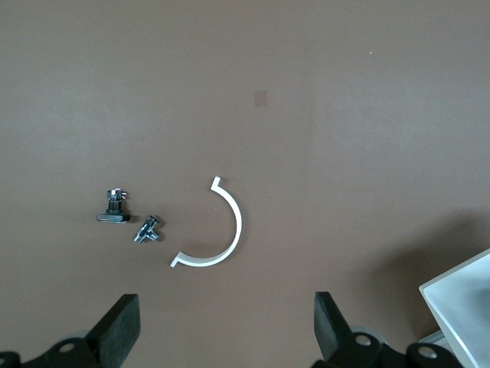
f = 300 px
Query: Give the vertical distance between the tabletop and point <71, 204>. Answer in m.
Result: 0.000 metres.
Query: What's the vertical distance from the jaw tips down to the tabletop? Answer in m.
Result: 0.404 metres.
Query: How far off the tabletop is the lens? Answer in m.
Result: 0.561 metres.
